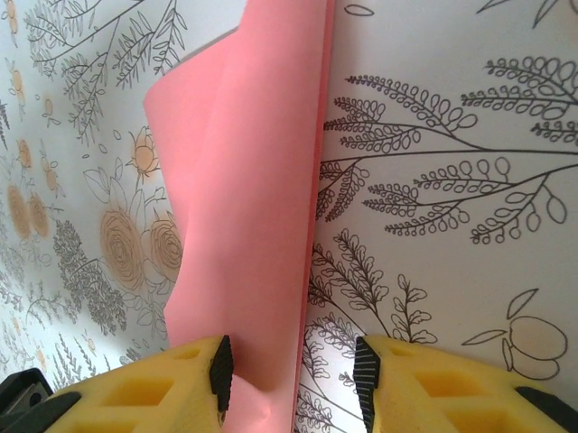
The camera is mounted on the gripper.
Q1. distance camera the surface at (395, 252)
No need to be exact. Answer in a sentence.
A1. I'd estimate 8 centimetres.

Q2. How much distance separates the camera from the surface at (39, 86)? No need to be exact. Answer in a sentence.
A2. It's 19 centimetres away.

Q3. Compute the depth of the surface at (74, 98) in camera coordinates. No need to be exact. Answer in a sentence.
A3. I'd estimate 16 centimetres.

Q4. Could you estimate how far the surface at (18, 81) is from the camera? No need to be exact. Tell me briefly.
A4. 20 centimetres or so.

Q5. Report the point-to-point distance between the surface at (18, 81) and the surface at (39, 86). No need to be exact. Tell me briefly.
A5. About 3 centimetres, straight-line.

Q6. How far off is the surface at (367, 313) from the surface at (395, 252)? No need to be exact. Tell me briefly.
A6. Looks like 2 centimetres.

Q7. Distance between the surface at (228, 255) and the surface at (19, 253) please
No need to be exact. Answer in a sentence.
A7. The distance is about 26 centimetres.

